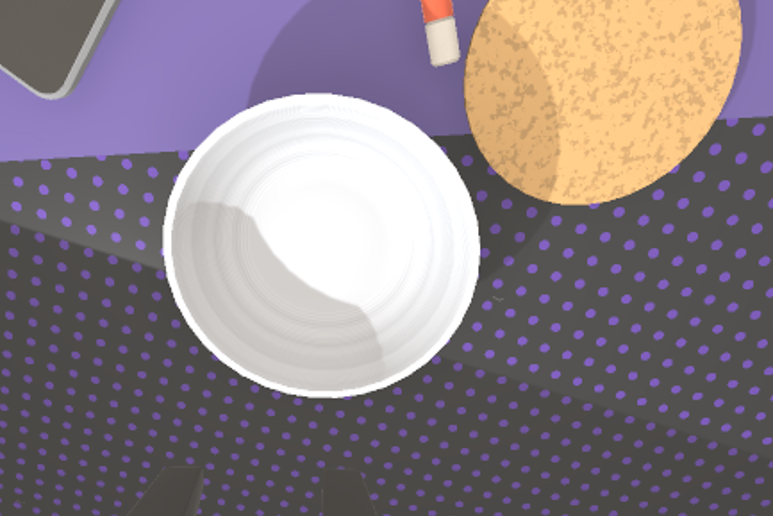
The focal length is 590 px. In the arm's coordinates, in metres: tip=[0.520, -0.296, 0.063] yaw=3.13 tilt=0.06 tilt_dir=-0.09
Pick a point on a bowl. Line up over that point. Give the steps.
Bowl: pixel (322, 245)
Where the gripper would land: (328, 221)
Error right in the image: about -0.002 m
Error up in the image: about -0.010 m
Image right, in the arm's axes = (cos(yaw), sin(yaw)) = (cos(3.13), sin(3.13)) = (-1.000, 0.012)
Image up, in the arm's axes = (-sin(yaw), cos(yaw)) = (-0.012, -1.000)
Move = error right * image right + error up * image up = -0.002 * (-1.000, 0.012) + (-0.010) * (-0.012, -1.000) = (0.002, 0.010) m
New position = tip + move = (0.520, -0.296) + (0.002, 0.010) = (0.522, -0.286) m
Length of the move = sqrt(0.002^2 + 0.010^2) = 0.010 m
Lined up already (within 0.02 m)? 0.010 < 0.02, so yes
